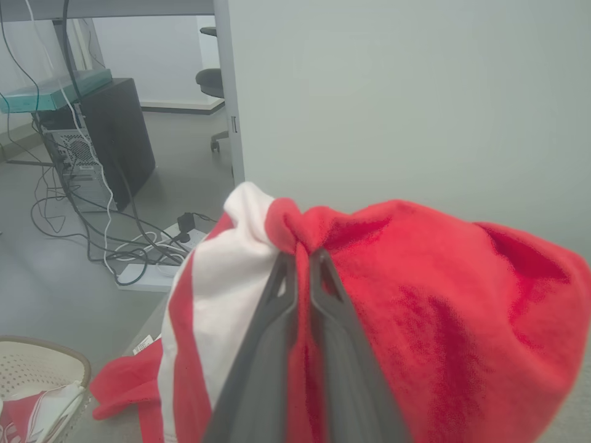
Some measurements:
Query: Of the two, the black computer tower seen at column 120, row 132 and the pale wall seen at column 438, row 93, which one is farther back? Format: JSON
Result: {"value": "black computer tower"}
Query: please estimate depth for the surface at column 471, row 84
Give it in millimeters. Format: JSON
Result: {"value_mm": 545}
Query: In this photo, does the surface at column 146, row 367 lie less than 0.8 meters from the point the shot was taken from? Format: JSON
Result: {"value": true}
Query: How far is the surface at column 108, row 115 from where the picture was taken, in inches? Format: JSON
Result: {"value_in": 50.2}
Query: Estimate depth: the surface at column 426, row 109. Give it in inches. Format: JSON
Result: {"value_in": 22.9}
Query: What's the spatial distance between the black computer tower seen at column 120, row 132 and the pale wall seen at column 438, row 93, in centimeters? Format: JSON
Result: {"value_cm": 135.0}
